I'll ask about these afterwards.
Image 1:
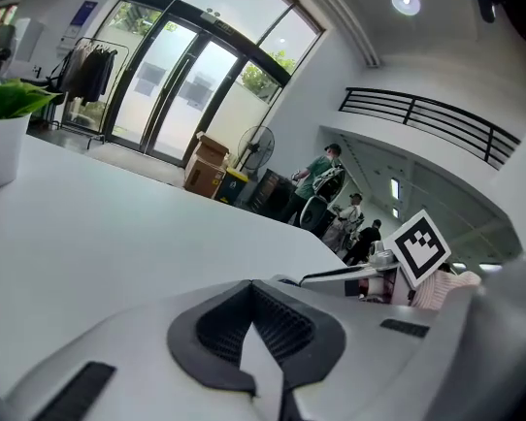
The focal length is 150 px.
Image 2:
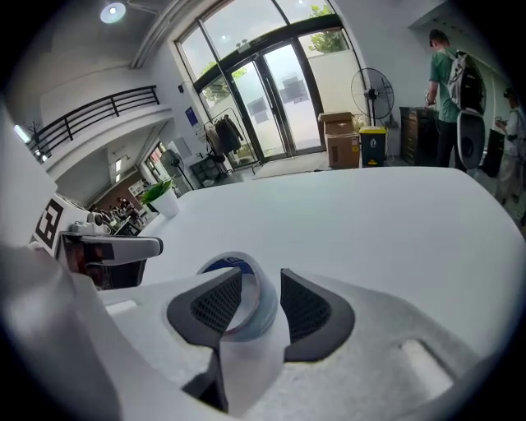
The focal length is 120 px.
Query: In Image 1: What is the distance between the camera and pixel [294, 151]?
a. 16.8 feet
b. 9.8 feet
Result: b.
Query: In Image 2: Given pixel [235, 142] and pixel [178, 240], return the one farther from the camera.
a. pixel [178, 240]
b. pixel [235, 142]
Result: b.
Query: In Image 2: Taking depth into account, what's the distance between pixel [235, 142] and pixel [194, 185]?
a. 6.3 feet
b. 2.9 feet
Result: a.
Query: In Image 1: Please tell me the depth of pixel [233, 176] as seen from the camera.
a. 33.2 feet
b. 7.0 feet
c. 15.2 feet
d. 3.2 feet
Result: b.
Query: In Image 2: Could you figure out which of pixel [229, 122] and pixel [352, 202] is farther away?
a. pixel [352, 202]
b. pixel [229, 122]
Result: b.
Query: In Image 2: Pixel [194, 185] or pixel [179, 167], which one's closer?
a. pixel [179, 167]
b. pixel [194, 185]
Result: a.
